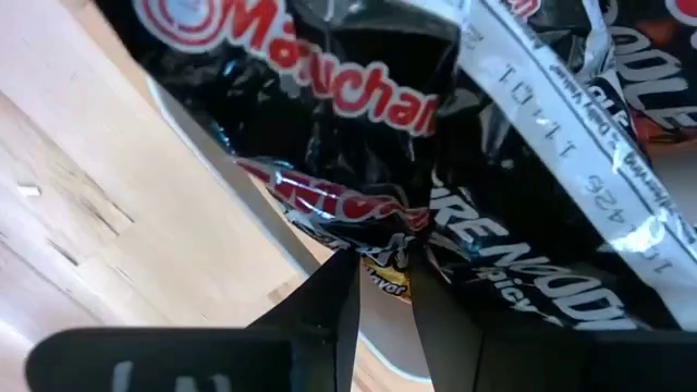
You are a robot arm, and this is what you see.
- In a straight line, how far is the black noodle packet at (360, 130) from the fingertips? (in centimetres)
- 5.9 centimetres
